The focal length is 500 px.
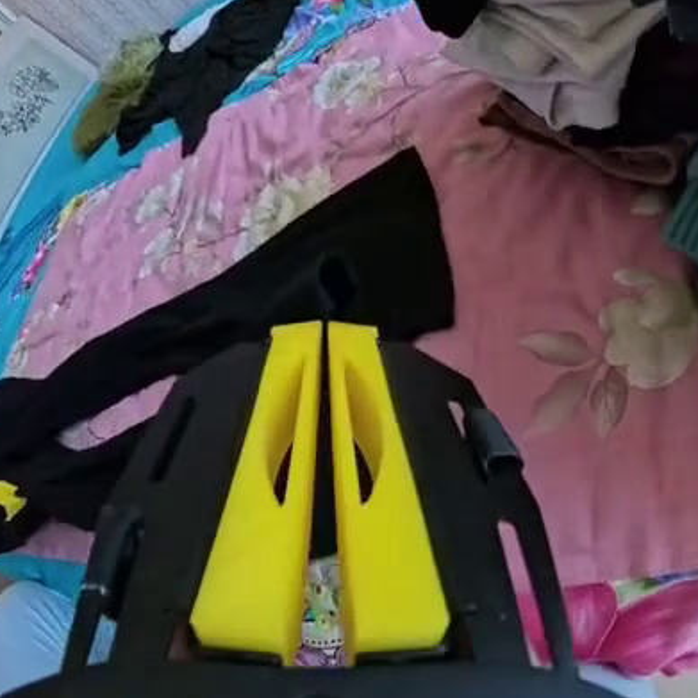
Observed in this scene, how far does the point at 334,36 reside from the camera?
0.858 meters

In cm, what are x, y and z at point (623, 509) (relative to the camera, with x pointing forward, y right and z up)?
(30.6, 18.8, -11.0)

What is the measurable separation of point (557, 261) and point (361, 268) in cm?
20.0

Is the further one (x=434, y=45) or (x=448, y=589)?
(x=434, y=45)

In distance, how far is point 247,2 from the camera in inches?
43.76

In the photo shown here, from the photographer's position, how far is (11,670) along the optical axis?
1.677 feet

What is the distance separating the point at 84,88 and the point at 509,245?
2206 millimetres

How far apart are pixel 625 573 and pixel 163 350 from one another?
0.584 metres

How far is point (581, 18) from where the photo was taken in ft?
0.821

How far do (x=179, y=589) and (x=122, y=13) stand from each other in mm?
2404

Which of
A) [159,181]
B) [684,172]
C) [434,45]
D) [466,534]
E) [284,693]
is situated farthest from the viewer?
[159,181]

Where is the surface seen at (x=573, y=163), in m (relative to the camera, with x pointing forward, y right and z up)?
(0.439, 0.219, 0.177)

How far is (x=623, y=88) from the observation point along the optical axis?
29.9 cm

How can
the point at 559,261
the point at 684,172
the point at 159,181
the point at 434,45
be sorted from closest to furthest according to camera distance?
1. the point at 684,172
2. the point at 559,261
3. the point at 434,45
4. the point at 159,181

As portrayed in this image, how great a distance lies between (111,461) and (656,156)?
68.0 cm

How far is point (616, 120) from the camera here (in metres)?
0.321

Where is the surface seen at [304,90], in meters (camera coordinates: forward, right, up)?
(0.764, -0.072, 0.428)

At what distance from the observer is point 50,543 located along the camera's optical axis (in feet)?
2.099

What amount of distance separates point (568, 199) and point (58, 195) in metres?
1.504

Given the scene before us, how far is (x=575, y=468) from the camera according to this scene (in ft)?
1.092

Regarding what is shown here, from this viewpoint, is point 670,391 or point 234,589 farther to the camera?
point 670,391

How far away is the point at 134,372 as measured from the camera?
660 mm

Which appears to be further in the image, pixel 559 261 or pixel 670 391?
pixel 559 261
